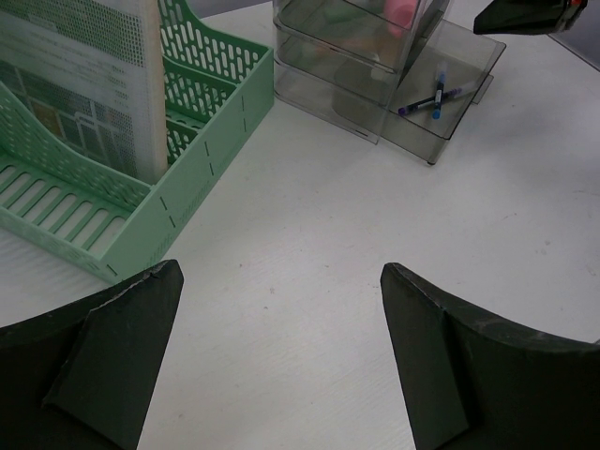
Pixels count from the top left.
If you measured straight from the spot at (172,249) to the spot at (290,335) with a ruler, what would you get?
Answer:
16.1 cm
If you measured straight from the spot at (15,37) to the spot at (502,71) with a ruler, what would you get?
Answer:
64.7 cm
If you measured straight from the spot at (472,432) to the spot at (22,287) with a ruler, what would you get?
Answer:
44.2 cm
How far does the spot at (290,335) lie from the point of view of this shot?
Answer:
36.8 cm
Between the spot at (22,287) and the spot at (15,37), which is further from where the shot was taken?
Answer:
the spot at (22,287)
